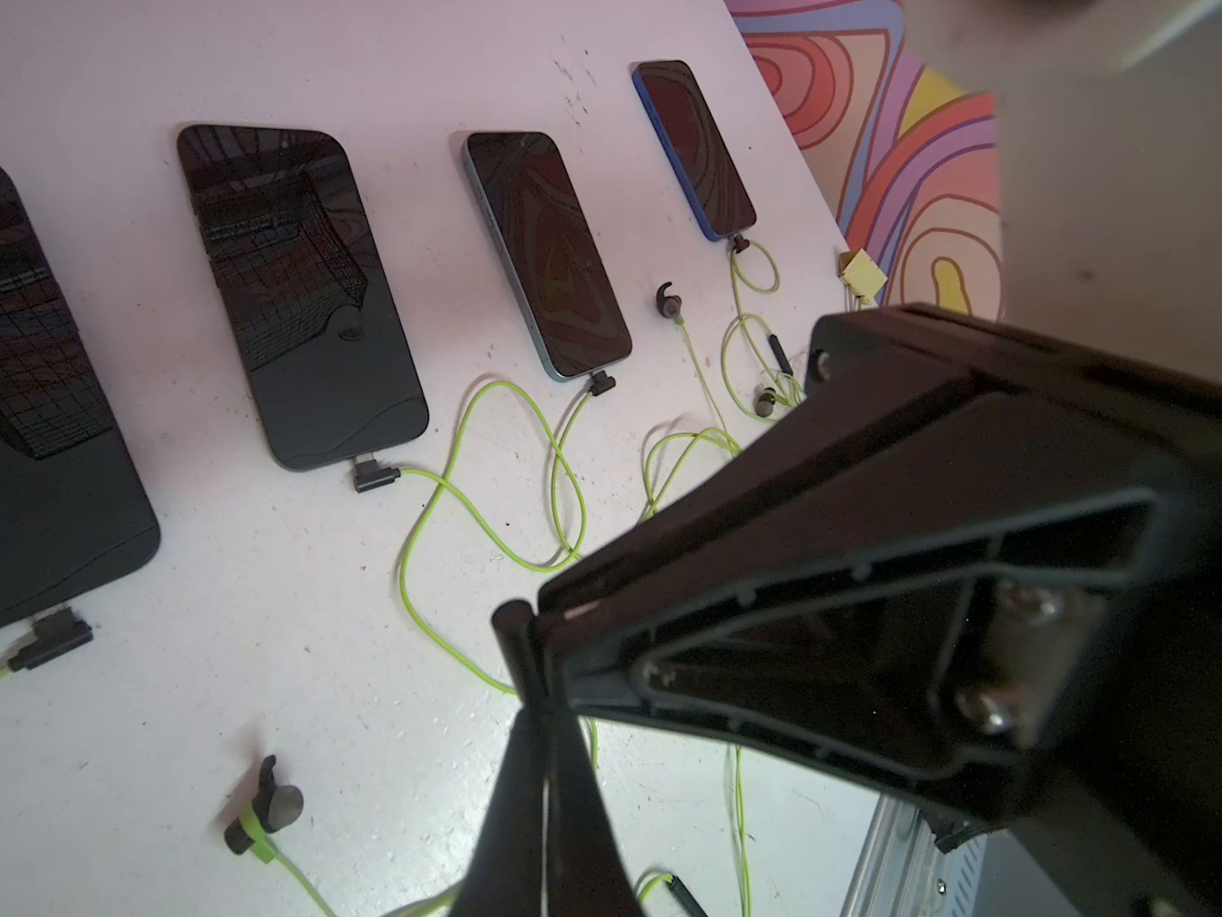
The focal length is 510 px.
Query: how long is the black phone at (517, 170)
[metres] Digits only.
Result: 0.148
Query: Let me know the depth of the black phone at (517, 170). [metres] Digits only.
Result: 0.316
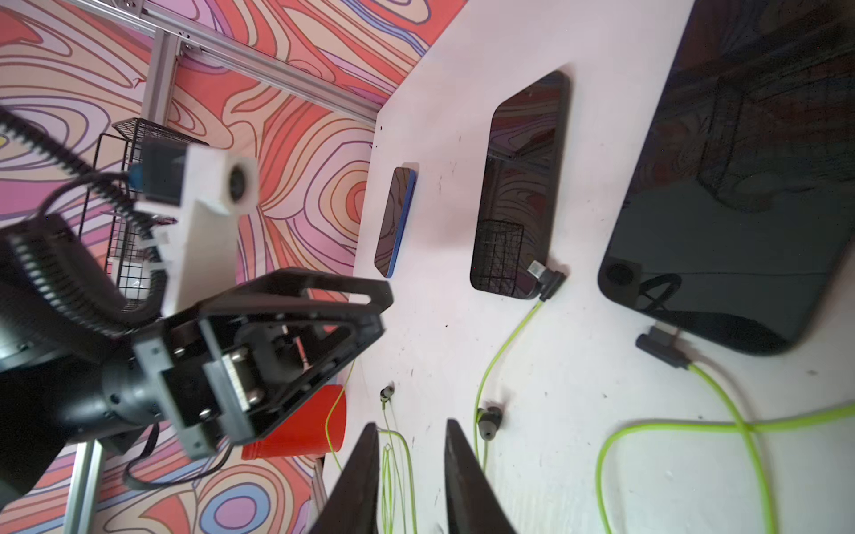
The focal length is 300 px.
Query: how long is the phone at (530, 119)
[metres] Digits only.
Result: 0.153
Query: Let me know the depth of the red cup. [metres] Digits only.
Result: 0.487
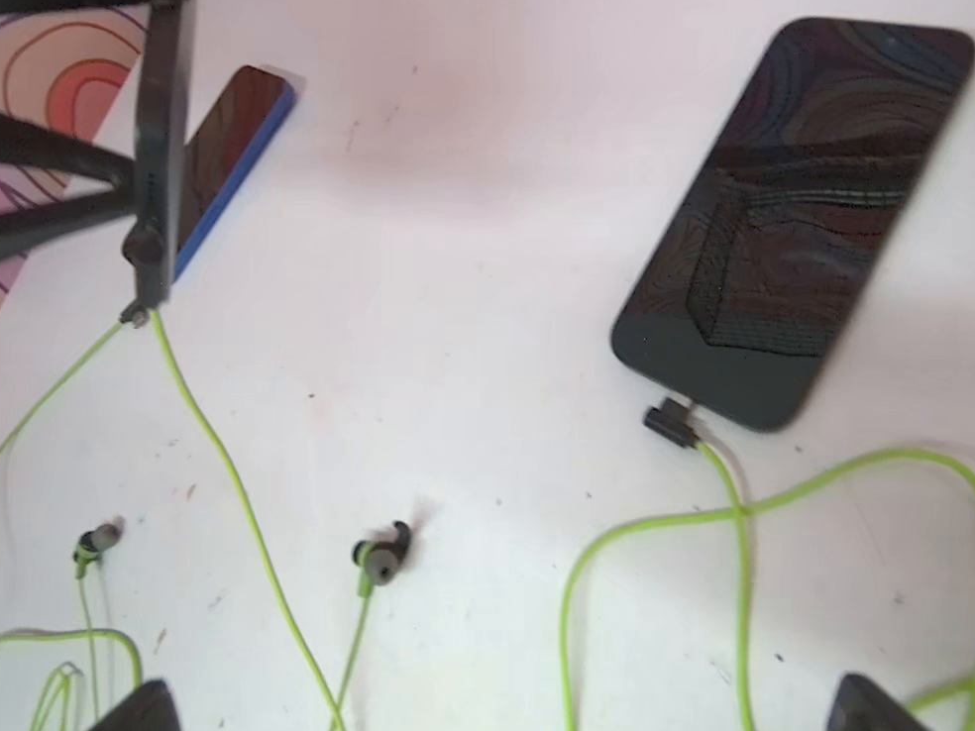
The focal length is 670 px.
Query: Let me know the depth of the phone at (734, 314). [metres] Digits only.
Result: 0.235
